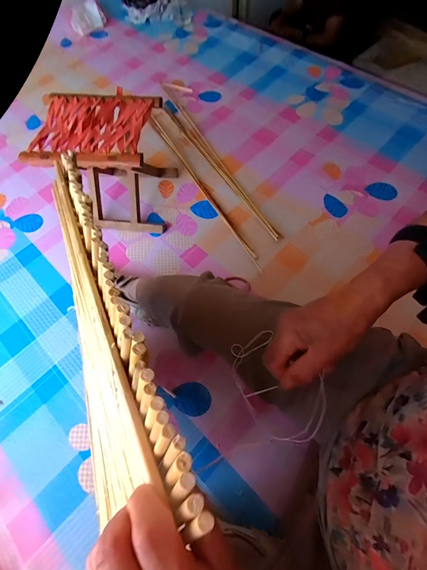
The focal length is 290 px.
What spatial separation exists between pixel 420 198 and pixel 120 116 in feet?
2.662

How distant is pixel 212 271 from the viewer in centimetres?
79.3

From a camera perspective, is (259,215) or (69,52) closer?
(259,215)

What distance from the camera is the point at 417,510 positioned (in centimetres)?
20.8

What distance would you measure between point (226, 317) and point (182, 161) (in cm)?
71.0

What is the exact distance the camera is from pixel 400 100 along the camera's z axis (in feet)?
3.068

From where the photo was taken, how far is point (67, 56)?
1.176 meters

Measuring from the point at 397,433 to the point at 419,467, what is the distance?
43 mm

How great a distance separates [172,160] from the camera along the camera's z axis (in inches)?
37.24

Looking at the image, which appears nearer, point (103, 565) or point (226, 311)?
point (103, 565)

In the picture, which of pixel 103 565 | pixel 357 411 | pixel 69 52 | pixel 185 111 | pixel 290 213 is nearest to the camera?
pixel 103 565

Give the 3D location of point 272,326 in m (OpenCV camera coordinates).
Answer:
(0.074, 0.052, 0.365)

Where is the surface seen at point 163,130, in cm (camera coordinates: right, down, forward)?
(-17.1, -52.7, 99.1)

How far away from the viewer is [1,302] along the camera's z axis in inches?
29.79

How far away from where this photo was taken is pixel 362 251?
0.783 m

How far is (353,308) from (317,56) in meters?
1.219

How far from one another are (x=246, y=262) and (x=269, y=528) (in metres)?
0.568

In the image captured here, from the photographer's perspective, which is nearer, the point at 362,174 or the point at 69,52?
the point at 362,174

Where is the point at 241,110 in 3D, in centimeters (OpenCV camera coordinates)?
(9.4, -59.4, 98.8)

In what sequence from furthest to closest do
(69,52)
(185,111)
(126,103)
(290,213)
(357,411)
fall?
(69,52) > (185,111) > (290,213) > (126,103) > (357,411)

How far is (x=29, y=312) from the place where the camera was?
0.744 metres

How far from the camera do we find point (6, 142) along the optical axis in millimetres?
1010

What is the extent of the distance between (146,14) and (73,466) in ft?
5.679
